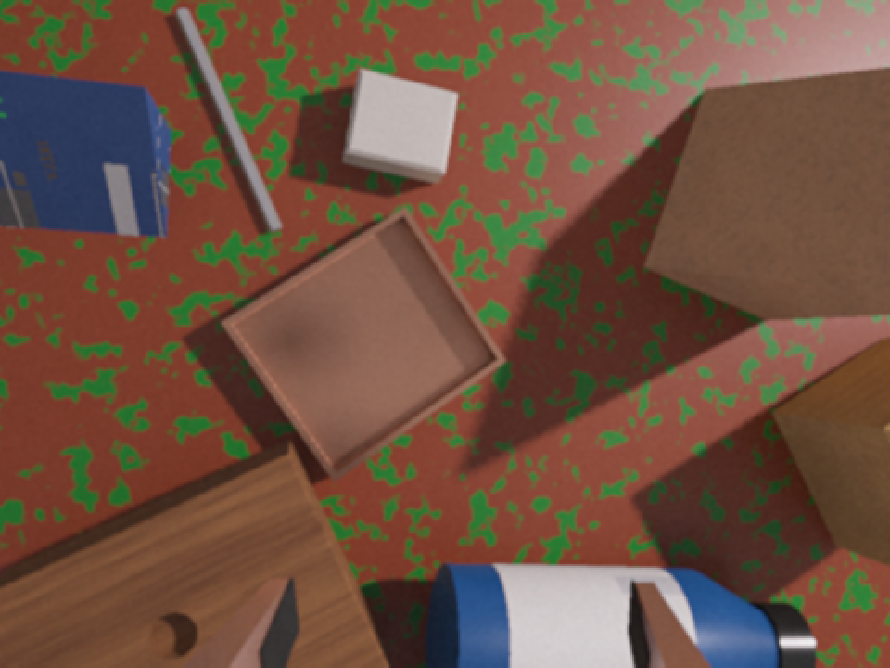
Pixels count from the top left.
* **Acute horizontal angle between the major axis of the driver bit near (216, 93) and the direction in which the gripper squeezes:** 67 degrees
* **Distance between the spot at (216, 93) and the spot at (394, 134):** 2 inches
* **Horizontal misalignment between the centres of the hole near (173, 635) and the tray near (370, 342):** 4 inches
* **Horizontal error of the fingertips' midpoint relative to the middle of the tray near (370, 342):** 2 inches
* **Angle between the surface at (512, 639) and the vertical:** 63 degrees
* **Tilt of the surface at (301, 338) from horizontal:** 0 degrees
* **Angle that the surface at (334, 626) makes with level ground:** 0 degrees
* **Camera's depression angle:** 79 degrees
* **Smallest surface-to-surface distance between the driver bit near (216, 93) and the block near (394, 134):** 1 inch
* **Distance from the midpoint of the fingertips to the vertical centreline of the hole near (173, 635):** 3 inches
